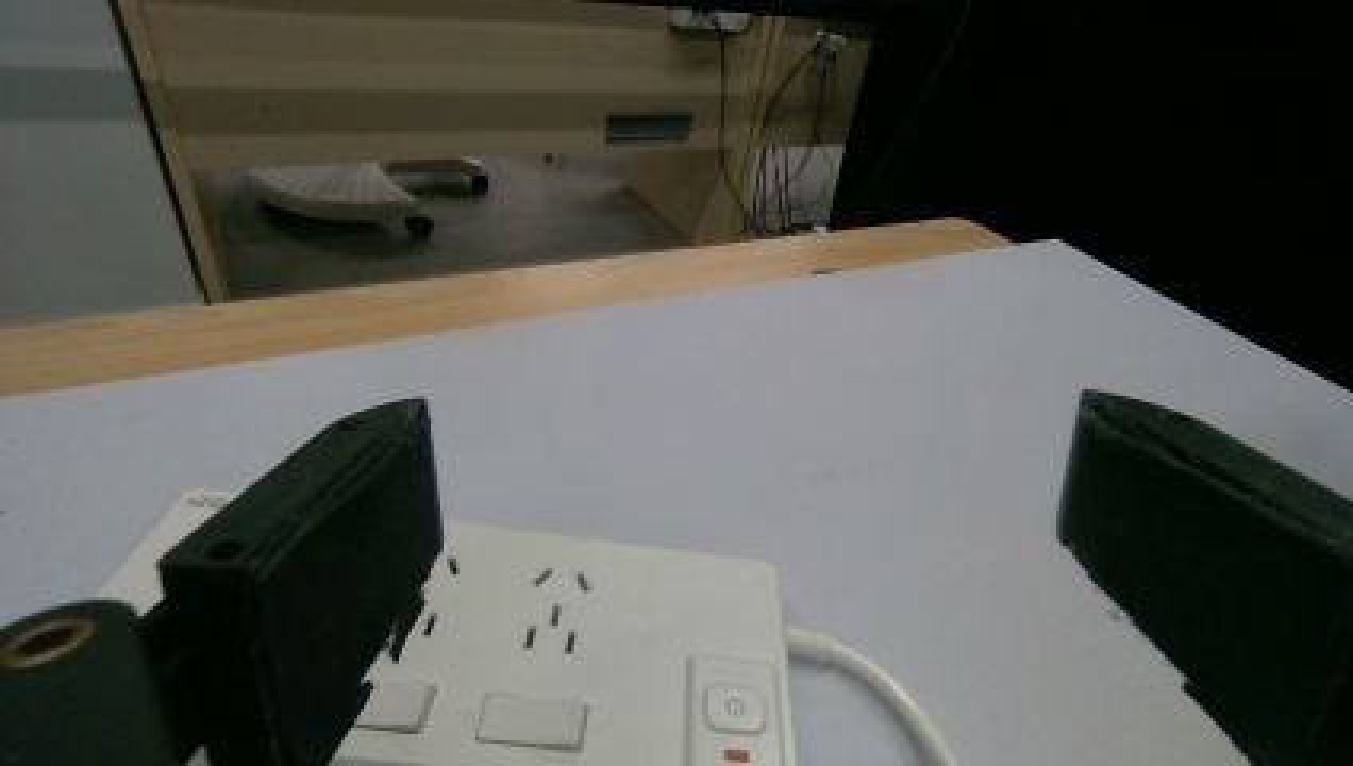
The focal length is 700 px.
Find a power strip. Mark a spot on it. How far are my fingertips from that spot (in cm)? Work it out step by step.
Where the fingertips would meet: at (736, 429), depth ≈ 11.4 cm
Power strip: at (595, 652), depth ≈ 21.6 cm
Ahead = object depth - fingertip depth = 21.6 - 11.4 = 10.2 cm
Right of the fingertips ≈ -3.5 cm
Down from the fingertips ≈ 7.6 cm
Distance = sqrt(ahead^2 + right^2 + down^2) = sqrt(10.2^2 + (-3.5)^2 + 7.6^2) = 13.2 cm
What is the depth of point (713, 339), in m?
0.42
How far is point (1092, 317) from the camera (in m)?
0.52
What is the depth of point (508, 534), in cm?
24.7
